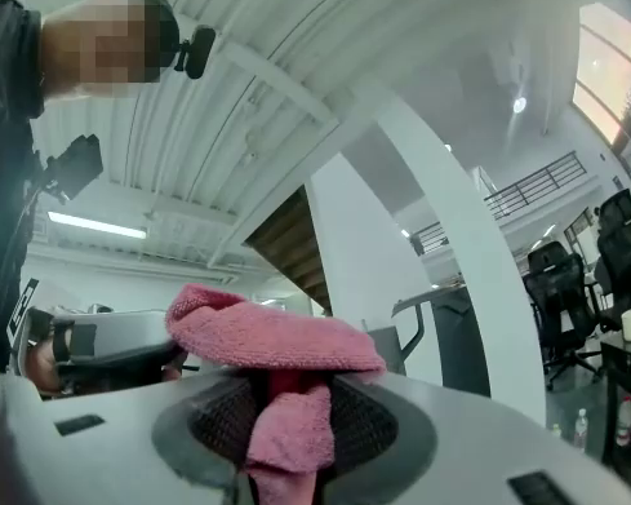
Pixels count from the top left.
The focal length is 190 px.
From the camera's point of view, how much farther is the surface at 156,260 than the surface at 216,136 in cm? Roughly is fine.
119 cm
Can you tell how far the surface at 248,327 is from the camera in cm? Roughly is fine.
8 cm
If you measured from the camera, would the surface at 272,200 or the surface at 208,140 be closer?
the surface at 208,140
